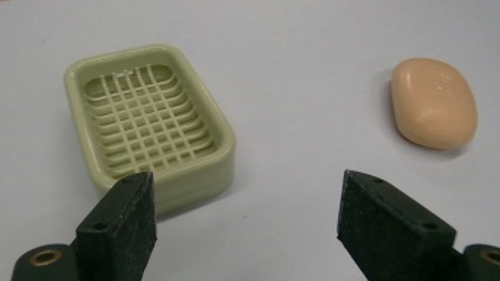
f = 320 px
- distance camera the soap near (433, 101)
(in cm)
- Close to 22.5 cm.
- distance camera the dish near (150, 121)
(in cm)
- Close to 21.5 cm.
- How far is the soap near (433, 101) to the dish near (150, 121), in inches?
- 7.9 in or so.
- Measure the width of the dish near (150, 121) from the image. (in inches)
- Approximately 3.3 in.
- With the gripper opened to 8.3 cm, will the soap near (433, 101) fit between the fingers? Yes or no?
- yes
